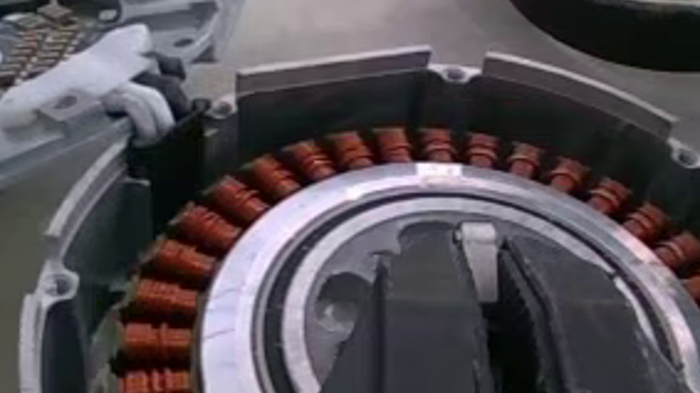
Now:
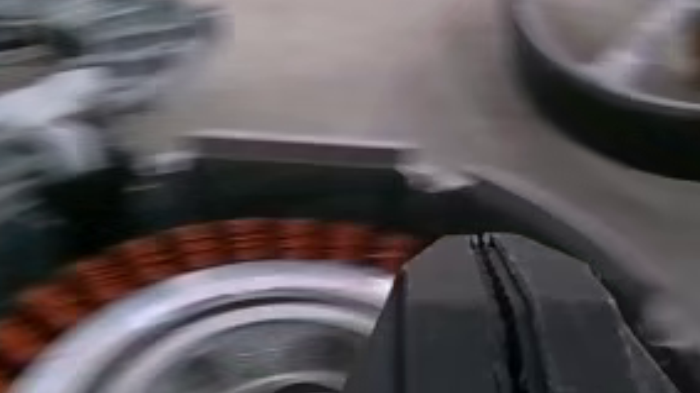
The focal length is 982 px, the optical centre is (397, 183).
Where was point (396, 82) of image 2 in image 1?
out of view
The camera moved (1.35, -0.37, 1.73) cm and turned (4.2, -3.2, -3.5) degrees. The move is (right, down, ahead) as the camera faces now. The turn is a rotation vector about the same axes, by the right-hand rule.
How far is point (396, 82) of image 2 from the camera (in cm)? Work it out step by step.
Match in image 1: out of view, so can't triangulate
Estimated depth ≈ 19.2 cm
